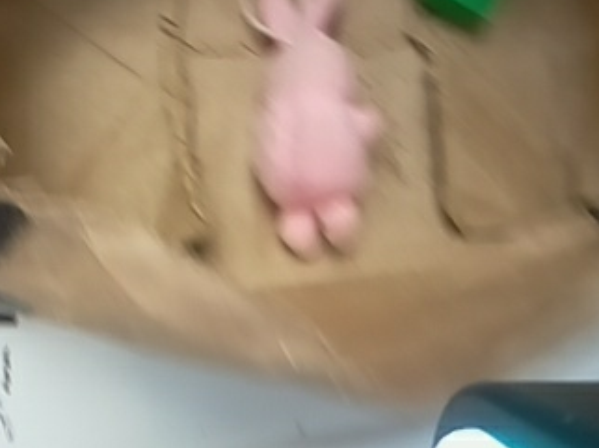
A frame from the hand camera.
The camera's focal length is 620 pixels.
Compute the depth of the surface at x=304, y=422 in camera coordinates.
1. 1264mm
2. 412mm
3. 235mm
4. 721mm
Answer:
3
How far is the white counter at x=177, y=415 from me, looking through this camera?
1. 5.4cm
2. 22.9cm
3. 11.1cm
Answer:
2
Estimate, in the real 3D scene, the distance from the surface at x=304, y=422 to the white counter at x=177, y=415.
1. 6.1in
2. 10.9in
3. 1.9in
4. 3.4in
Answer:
3
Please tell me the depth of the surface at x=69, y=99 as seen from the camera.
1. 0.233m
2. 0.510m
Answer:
1
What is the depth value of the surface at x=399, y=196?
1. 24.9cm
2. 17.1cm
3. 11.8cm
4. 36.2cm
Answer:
1
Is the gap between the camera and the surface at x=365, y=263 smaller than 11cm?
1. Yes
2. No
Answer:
2
